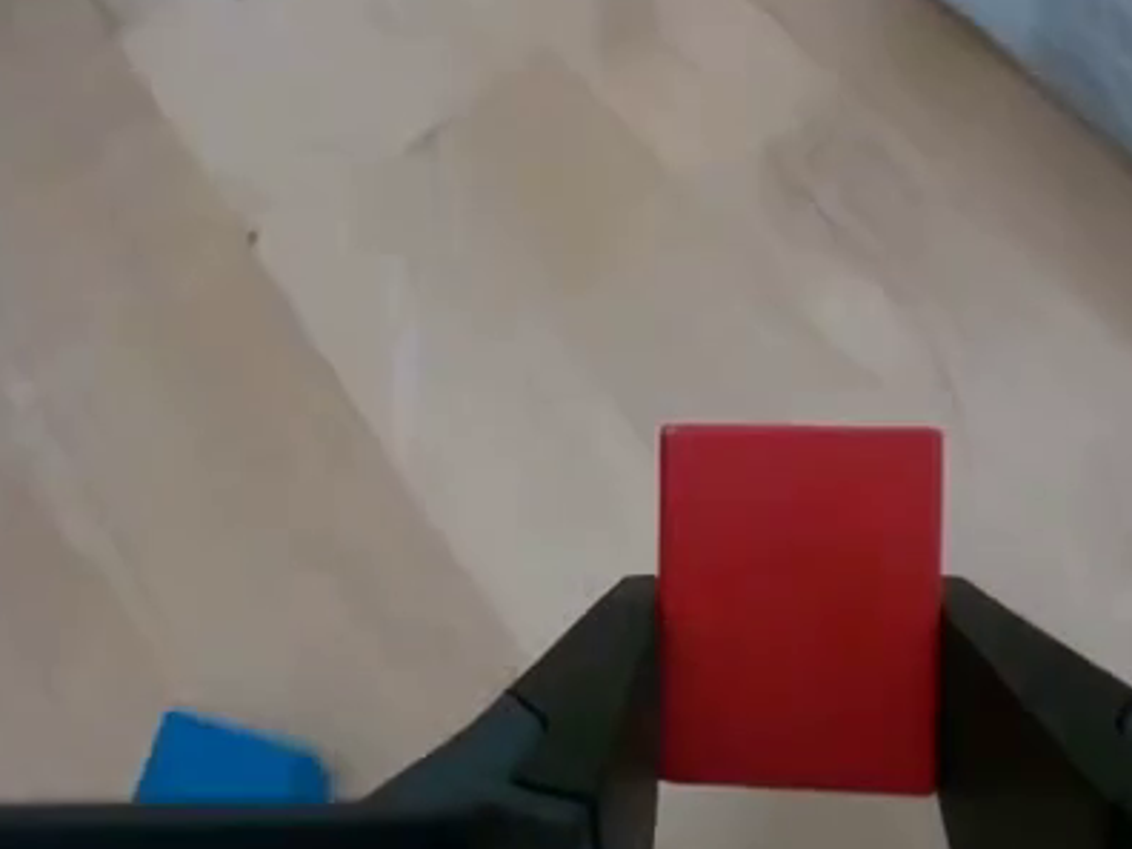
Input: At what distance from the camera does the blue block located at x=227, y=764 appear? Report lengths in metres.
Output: 0.176 metres
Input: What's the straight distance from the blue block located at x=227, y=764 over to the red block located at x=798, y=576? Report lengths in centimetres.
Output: 13.7 centimetres
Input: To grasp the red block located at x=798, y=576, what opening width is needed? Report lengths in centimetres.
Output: 2.9 centimetres
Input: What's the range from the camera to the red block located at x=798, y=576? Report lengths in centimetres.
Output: 9.6 centimetres
